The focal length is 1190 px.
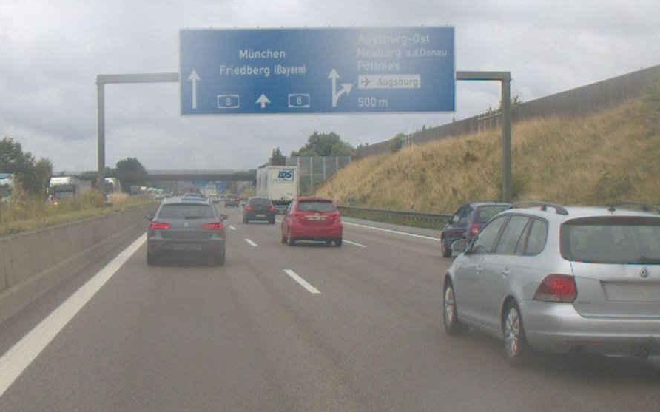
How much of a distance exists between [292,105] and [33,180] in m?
27.5

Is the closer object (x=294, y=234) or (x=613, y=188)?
(x=294, y=234)

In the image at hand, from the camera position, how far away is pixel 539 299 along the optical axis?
10491 mm

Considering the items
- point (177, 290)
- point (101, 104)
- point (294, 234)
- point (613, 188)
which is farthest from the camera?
point (101, 104)

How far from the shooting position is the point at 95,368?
10.5 m

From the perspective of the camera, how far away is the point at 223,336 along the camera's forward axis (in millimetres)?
13239

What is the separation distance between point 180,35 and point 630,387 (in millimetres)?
52302

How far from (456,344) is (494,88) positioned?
5000 centimetres

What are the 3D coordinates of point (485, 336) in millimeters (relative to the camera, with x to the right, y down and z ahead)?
(1577, 1271, 12478)

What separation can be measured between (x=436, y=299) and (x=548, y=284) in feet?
25.7

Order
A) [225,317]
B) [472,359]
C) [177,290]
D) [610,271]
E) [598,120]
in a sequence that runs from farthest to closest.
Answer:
1. [598,120]
2. [177,290]
3. [225,317]
4. [472,359]
5. [610,271]

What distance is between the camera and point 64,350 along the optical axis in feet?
38.3

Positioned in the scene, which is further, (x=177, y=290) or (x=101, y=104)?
(x=101, y=104)

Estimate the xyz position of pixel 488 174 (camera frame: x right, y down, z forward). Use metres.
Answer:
(10.29, -1.98, 79.27)

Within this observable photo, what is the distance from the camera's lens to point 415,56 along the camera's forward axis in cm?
6180

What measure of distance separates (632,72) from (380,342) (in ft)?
199

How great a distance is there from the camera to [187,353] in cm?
1159

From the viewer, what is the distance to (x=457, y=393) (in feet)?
31.6

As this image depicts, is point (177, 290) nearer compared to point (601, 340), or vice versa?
point (601, 340)

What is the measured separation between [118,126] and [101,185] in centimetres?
302

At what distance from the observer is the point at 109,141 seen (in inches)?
2361

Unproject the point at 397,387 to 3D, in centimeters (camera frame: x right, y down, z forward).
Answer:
(56, 144, 1010)

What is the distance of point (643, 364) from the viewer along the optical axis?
9.17 metres
